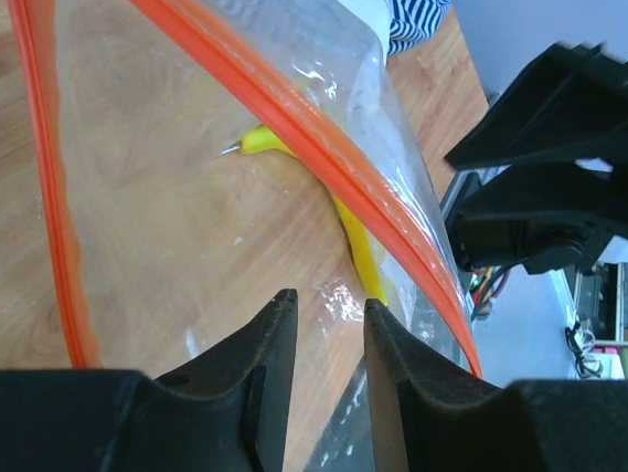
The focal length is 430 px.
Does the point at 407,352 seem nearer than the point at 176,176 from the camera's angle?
Yes

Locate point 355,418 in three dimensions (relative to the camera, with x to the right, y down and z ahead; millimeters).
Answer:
(31, 135, 313)

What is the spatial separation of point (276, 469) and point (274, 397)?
0.069 feet

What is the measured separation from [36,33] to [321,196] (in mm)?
185

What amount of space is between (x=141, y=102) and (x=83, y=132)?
3.5 centimetres

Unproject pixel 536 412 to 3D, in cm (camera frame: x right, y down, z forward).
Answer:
(1.7, 1.3, 3.2)

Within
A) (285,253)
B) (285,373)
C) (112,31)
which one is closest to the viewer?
(285,373)

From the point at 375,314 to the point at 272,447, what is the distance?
1.74 inches

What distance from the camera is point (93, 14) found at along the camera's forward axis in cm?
20.9

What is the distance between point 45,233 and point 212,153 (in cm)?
9.8

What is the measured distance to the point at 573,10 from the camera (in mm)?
556

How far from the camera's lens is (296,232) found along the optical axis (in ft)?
0.955

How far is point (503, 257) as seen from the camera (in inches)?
16.69

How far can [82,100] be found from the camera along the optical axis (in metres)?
0.200

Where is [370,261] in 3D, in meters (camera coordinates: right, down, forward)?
(0.042, 0.019, 0.321)

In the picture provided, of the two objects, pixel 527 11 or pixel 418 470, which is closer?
pixel 418 470

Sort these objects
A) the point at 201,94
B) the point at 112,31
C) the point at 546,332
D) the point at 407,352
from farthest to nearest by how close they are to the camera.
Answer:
the point at 546,332 → the point at 201,94 → the point at 112,31 → the point at 407,352

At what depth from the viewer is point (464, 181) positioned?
51.2cm

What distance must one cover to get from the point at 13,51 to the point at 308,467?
26.9cm

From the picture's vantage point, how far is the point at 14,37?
184 millimetres

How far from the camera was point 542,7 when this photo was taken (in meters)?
0.570

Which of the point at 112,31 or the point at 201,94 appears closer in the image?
the point at 112,31

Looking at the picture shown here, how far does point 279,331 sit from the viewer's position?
0.105 m
